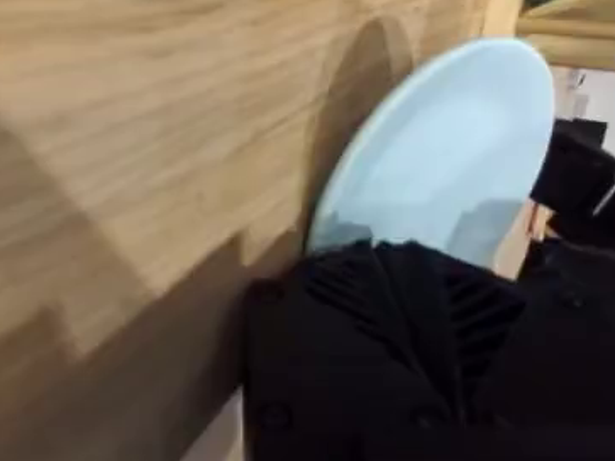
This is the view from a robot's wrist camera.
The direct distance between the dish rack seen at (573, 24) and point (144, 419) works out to 31.6 centimeters.
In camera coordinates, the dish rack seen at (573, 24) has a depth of 34.7 centimeters.
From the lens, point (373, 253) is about 17.3 centimeters away.
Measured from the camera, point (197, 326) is 14.3 centimeters away.
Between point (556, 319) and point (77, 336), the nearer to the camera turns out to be point (77, 336).
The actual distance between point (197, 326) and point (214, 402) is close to 2.9 centimeters.
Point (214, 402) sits 16.1 centimeters from the camera.
